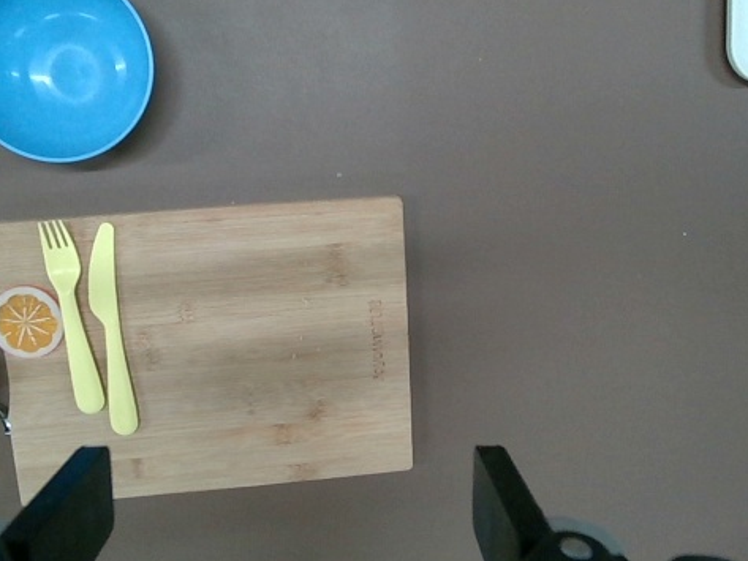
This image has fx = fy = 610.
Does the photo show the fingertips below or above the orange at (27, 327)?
In the photo, the fingertips are below the orange at (27, 327).

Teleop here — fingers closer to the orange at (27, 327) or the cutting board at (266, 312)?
That would be the cutting board.

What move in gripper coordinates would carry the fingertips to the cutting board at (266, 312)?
Shift 1.7 inches left, 1.4 inches down and 13.0 inches forward.

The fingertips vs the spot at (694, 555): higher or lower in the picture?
The fingertips are higher in the picture.

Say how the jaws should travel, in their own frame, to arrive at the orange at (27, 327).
In the gripper's frame, the offset from the fingertips to the orange at (27, 327) is 9.0 inches left, 1.7 inches down and 12.2 inches forward.

